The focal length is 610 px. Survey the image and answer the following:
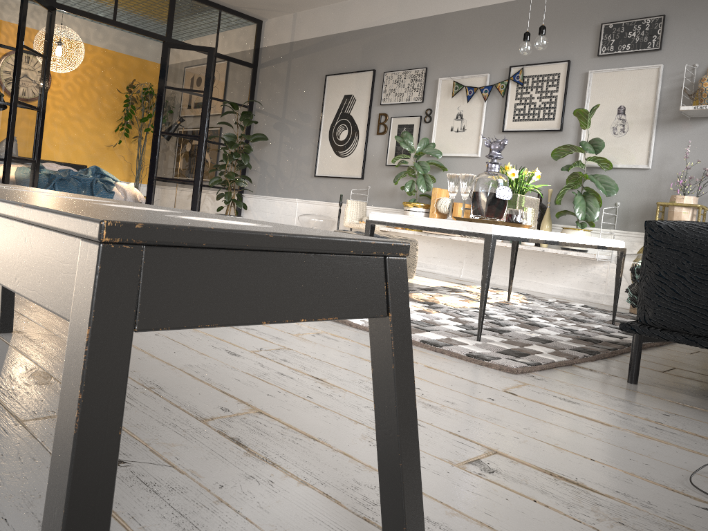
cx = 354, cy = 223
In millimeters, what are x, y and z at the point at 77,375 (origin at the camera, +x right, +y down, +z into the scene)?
(-216, 119, 477)

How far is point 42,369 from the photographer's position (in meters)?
1.56

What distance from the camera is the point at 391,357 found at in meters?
0.73

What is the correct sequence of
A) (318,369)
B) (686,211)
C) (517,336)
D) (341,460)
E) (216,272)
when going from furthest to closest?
(686,211), (517,336), (318,369), (341,460), (216,272)

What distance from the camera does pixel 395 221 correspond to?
293 cm

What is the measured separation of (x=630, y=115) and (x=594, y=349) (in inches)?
112

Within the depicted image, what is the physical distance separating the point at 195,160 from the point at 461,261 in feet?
11.7

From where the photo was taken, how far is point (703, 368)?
8.56ft

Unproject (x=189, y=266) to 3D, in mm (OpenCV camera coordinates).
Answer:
(-148, 38, 547)

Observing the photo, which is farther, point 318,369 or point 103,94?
point 103,94

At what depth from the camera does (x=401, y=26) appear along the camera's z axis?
6.63 meters

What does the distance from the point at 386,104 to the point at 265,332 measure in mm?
4726

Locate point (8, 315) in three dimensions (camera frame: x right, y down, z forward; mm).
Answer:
(-1056, 281, 1870)

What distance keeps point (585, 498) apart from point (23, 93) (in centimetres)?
648

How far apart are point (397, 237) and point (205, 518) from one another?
3.97 metres

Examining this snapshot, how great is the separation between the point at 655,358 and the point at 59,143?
29.2 feet

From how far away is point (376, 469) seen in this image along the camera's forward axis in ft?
3.87

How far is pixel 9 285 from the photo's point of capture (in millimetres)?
633

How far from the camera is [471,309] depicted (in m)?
3.51

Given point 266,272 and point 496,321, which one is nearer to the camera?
point 266,272

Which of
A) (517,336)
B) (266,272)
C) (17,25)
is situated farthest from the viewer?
(17,25)

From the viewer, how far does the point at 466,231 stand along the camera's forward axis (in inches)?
104

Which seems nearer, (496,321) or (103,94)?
(496,321)
